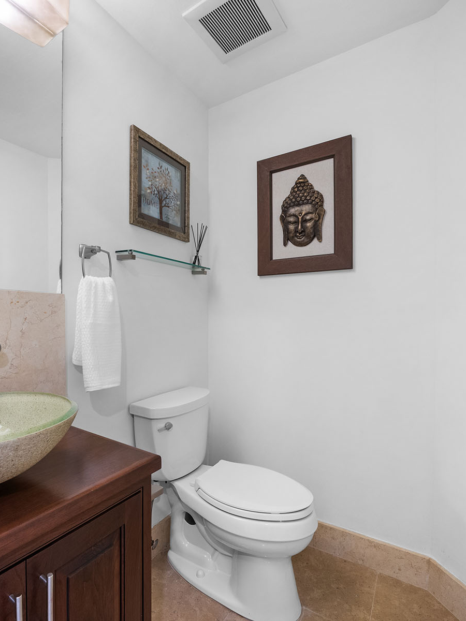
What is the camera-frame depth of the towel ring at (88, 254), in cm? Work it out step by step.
Edge pixels: (84, 243), (84, 277)
Real size across the line of sight ≈ 12.9 cm
Apparent size = 277 - 243 = 34 px
Focal length ≈ 310 px
Depth = focal length * real size / apparent size = 310 * 12.9 / 34 = 117.6 cm
